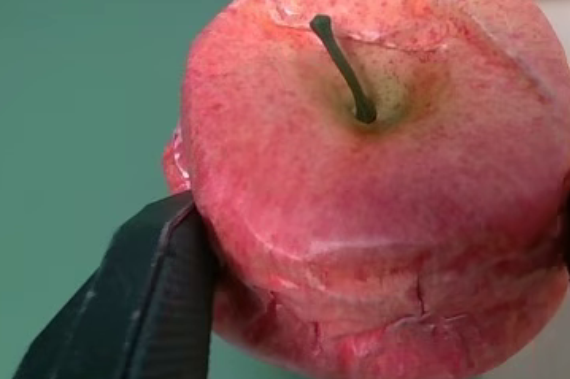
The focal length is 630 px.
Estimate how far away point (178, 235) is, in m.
0.079
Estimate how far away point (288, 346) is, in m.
0.090
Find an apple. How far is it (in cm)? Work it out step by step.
Location: (380, 148)
Edge pixels: (177, 128), (566, 199)
Size in pixels = sqrt((566 - 177)^2 + (199 - 128)^2) = 395 px
True size ≈ 5.7 cm
Depth = focal length * true size / size in pixels = 630 * 5.7 / 395 = 9.1 cm
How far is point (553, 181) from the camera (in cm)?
8.4
